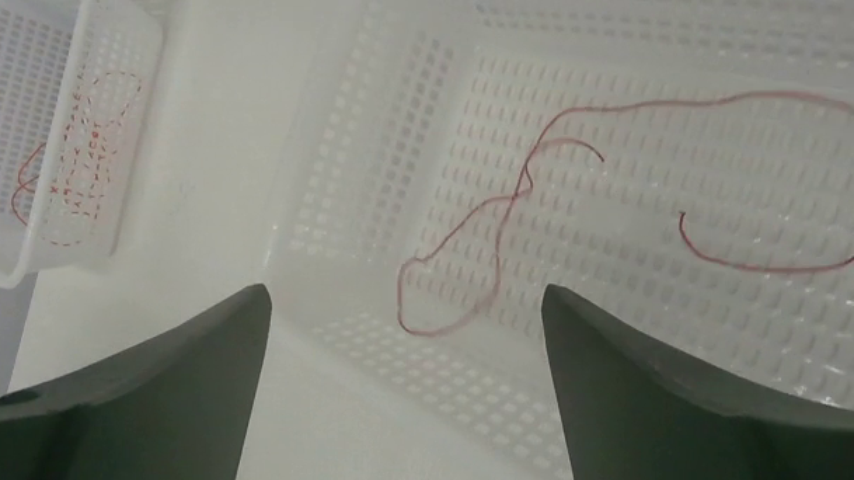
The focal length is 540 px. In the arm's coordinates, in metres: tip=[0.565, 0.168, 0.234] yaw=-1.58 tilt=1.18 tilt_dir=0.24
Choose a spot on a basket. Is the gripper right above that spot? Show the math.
Basket: at (491, 18)
Going straight down, the gripper lands at: (595, 333)
Error right in the picture ≈ -0.043 m
Error up in the picture ≈ 0.209 m
Picture right, in the arm's axes = (cos(yaw), sin(yaw)) = (cos(-1.58), sin(-1.58)) = (-0.009, -1.000)
Picture up, in the arm's axes = (-sin(yaw), cos(yaw)) = (1.000, -0.009)
Move = error right × picture right + error up × picture up = -0.043 × (-0.009, -1.000) + 0.209 × (1.000, -0.009) = (0.209, 0.041) m
Goal = tip + move = (0.565, 0.168) + (0.209, 0.041) = (0.774, 0.209) m
Length of the move = √(0.209² + 0.041²) = 0.213 m
Lined up (within 0.02 m)? 0.213 ≥ 0.02, so no
